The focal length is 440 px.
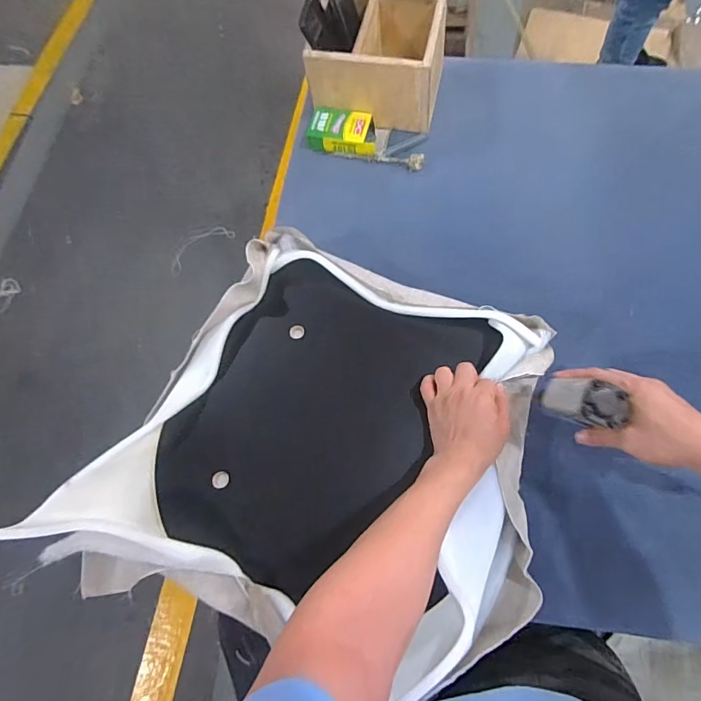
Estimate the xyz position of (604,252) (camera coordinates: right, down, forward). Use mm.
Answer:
(420, -162, 689)

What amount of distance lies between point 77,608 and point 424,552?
54.95 inches

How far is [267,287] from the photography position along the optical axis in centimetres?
66.1

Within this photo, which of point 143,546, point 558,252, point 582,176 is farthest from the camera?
point 582,176

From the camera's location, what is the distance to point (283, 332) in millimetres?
641

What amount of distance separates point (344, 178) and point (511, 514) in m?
0.625

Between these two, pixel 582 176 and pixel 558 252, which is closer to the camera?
pixel 558 252

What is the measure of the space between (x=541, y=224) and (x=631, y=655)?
3.778ft

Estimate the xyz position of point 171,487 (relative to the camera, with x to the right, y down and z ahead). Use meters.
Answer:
(-0.219, 0.171, 0.571)

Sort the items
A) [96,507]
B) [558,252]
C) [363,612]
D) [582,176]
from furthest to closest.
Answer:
[582,176] → [558,252] → [96,507] → [363,612]

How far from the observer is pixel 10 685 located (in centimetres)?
132.6

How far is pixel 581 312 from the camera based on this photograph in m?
0.664

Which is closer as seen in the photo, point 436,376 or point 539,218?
point 436,376

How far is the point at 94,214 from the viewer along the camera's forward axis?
1.676 metres

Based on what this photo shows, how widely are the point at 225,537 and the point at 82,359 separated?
134.8 centimetres

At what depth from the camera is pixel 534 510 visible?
0.565 m

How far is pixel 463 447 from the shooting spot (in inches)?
19.38

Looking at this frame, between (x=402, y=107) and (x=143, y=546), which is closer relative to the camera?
(x=143, y=546)

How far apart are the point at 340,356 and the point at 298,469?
159 millimetres

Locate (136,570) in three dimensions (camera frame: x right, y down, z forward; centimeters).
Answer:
(-28.3, 29.6, 62.1)

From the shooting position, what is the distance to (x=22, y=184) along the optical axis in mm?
1826

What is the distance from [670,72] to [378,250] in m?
0.742

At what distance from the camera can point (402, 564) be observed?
0.387m
